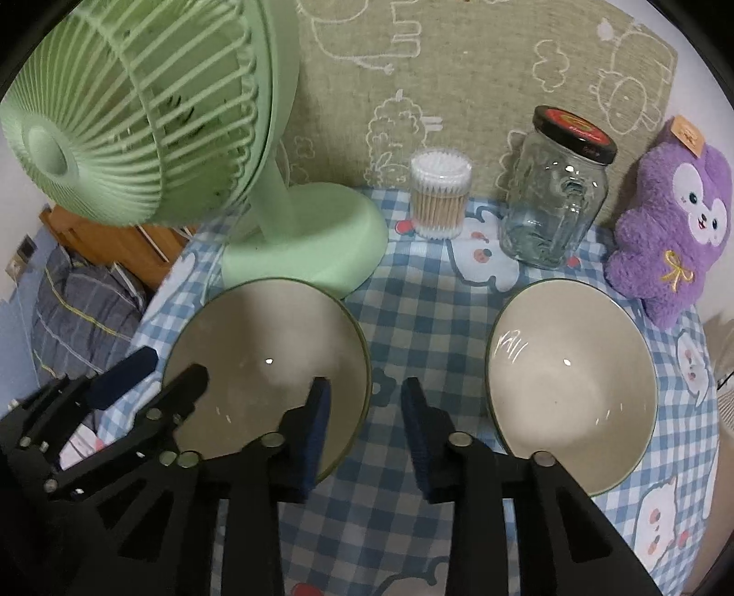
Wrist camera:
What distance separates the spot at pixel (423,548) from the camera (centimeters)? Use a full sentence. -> The spot at pixel (423,548) is at a depth of 13.3 centimetres.
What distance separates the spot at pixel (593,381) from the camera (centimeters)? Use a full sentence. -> The spot at pixel (593,381) is at a depth of 14.6 centimetres.
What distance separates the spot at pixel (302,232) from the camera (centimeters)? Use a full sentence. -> The spot at pixel (302,232) is at a depth of 25.0 centimetres.
